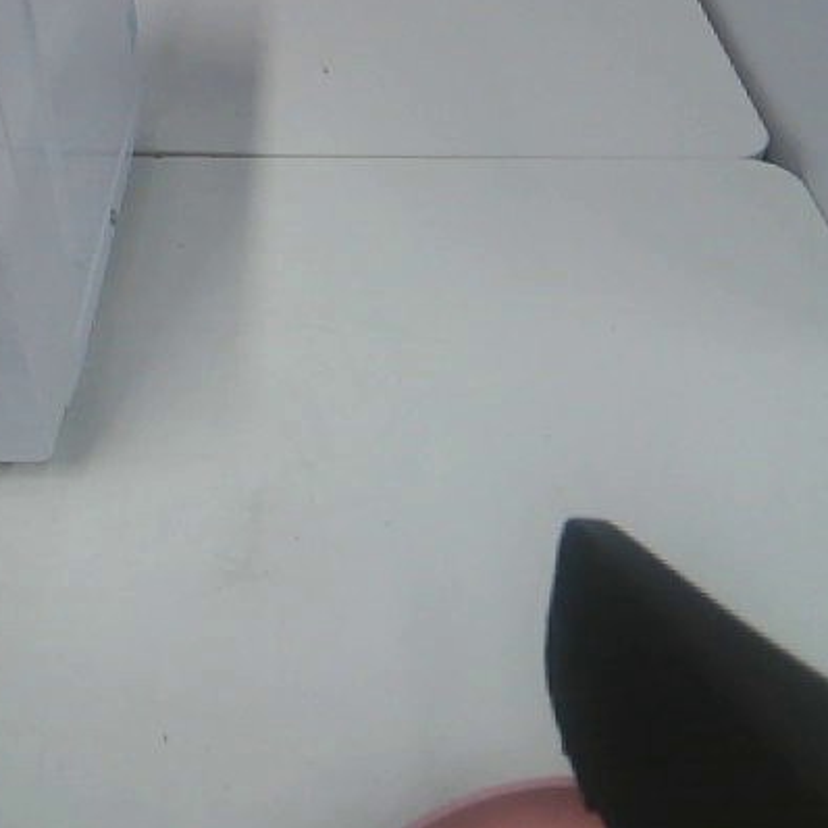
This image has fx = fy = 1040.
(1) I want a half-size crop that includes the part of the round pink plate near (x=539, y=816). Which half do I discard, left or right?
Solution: left
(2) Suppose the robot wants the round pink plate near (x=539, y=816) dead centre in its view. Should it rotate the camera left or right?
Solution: right
